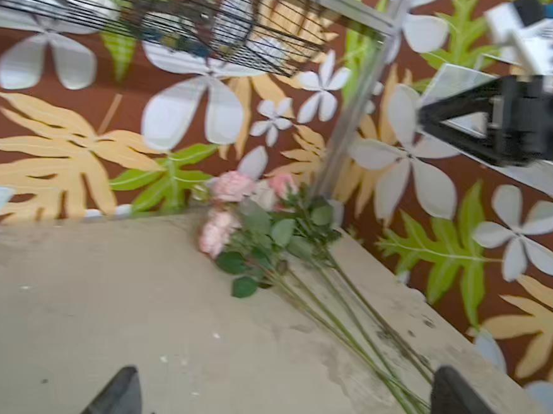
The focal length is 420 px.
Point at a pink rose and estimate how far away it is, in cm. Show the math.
Pixel: (221, 226)
Edge pixels: (202, 251), (229, 211)
Size in pixels = sqrt((229 - 202)^2 + (251 - 211)^2) = 48 px
Actual size ≈ 6.6 cm
Depth = focal length * actual size / size in pixels = 420 * 6.6 / 48 = 57.8 cm
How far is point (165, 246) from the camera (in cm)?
60.6
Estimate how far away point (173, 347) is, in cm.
45.7
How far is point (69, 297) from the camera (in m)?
0.461
